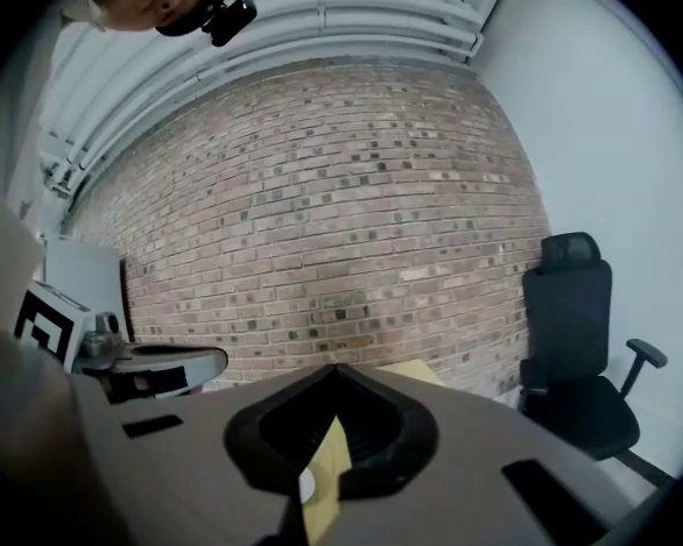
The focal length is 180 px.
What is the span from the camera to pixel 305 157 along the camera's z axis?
692 millimetres

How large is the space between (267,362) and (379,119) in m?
1.256

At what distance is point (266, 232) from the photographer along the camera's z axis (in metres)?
0.686

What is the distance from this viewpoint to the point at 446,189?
68.7 centimetres

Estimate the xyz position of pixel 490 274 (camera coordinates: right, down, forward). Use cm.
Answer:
(68.7, 0.3, 67.7)

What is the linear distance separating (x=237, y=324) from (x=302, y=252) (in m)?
0.431

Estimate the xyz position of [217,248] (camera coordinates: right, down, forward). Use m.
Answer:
(-0.559, -0.113, 0.686)

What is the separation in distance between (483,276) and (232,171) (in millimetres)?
1268

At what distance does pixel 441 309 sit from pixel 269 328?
0.722m

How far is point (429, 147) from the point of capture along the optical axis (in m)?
0.691

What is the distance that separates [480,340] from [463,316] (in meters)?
0.172

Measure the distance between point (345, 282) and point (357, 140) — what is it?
2.120 ft

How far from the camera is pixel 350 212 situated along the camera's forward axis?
0.686 m

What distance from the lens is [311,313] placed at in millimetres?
679

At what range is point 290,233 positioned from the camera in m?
0.686

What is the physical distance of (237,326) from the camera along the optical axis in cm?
67.9

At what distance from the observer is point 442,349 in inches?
26.39

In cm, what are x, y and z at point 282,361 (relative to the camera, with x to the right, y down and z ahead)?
(-24.9, 37.8, 67.5)
